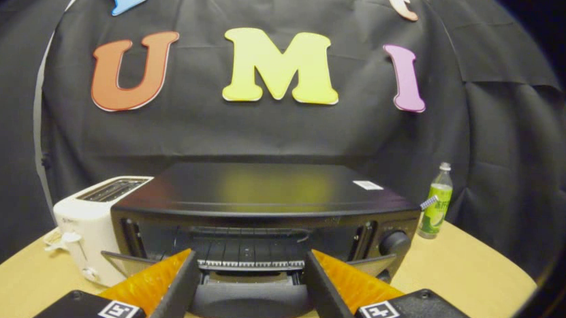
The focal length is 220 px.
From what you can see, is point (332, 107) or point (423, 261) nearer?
point (423, 261)

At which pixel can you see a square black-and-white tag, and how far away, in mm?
[120,312], 45 mm

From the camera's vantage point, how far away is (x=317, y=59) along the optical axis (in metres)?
0.630

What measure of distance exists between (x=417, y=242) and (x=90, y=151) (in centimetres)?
95.5

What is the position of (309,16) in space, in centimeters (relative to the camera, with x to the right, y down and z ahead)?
(11.6, -57.9, 61.1)

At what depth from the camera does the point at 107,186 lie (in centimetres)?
30.0

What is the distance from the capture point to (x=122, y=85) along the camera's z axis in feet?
1.645

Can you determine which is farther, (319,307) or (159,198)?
(159,198)

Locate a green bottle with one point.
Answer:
(441, 206)

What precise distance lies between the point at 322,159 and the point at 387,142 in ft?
0.828

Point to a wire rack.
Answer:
(251, 254)

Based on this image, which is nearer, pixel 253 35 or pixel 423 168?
pixel 253 35

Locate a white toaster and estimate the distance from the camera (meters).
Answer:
(88, 230), 0.168 meters

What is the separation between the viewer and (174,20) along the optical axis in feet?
1.692

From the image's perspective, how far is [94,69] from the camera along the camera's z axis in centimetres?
46.1

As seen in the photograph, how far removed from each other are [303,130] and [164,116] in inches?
15.88

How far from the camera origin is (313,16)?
0.612 m

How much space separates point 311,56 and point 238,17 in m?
0.291

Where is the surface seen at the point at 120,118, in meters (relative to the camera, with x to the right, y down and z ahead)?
(-0.475, -0.148, 0.509)

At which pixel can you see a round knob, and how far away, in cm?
(395, 242), 18.7 cm

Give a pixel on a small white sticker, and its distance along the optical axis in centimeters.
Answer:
(368,185), 28.1 centimeters

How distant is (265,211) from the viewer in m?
0.183

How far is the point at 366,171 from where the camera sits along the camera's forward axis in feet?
2.255
